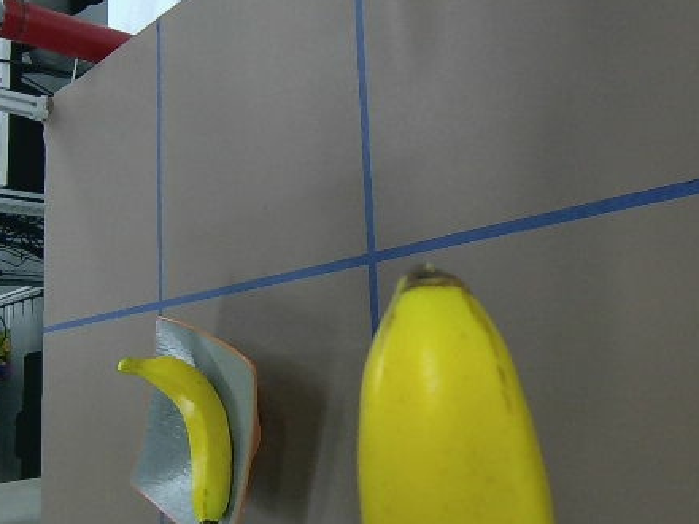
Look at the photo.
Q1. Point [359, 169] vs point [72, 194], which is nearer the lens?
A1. point [359, 169]

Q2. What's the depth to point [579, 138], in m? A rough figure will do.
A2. 0.53

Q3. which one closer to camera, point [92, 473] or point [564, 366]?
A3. point [564, 366]

